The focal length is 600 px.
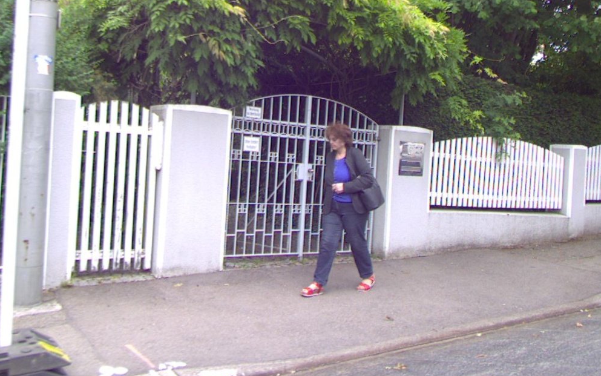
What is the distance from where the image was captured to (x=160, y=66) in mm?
5446

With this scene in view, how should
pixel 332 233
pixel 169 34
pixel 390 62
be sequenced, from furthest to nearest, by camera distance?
pixel 390 62
pixel 332 233
pixel 169 34

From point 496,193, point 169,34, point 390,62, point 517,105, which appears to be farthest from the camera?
point 517,105

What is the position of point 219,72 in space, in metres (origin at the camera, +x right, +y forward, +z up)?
(-0.79, 5.66, 1.07)

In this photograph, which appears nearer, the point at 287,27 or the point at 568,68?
the point at 287,27

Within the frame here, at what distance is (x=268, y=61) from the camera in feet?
30.4

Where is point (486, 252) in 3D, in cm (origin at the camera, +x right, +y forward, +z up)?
(230, 788, -75)

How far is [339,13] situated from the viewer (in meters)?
6.28

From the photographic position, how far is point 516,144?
8.85 m

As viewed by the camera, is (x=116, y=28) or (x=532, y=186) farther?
(x=532, y=186)

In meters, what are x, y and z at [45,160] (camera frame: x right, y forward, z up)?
(-2.15, 4.83, 0.21)

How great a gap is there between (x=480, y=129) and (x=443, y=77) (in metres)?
1.76

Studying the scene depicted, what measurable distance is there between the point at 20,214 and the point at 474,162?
611cm

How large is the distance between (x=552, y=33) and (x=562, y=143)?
5.26 ft

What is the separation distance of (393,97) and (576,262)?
9.35ft

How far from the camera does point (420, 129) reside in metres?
7.57

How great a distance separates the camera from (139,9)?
19.0 feet

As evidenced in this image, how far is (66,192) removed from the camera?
4.98 meters

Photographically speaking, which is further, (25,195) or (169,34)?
(169,34)

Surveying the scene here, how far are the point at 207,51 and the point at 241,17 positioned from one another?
677 millimetres

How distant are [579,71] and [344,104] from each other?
18.3 feet

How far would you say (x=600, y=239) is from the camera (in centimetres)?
919

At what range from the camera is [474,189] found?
8.43 metres
